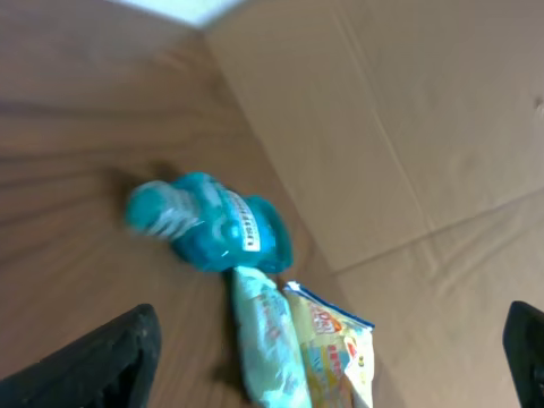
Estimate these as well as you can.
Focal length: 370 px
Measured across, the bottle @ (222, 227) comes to 6.5 centimetres.
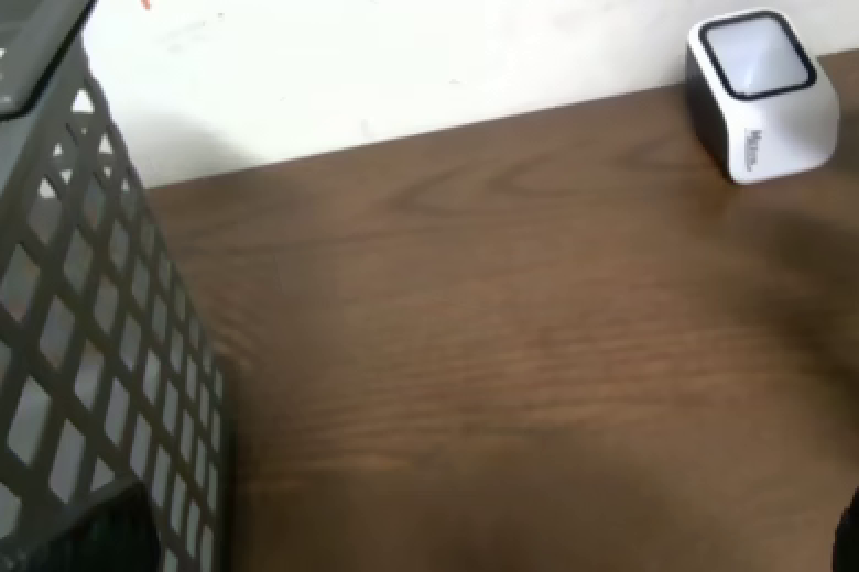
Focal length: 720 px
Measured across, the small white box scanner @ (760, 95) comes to 10.3 centimetres.
